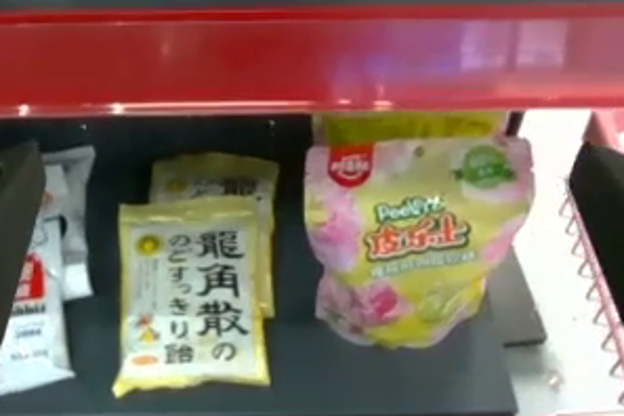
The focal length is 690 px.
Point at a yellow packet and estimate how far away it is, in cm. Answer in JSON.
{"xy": [192, 293], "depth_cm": 62.6}
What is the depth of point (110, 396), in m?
0.582
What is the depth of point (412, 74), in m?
0.257
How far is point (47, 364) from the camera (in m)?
0.590
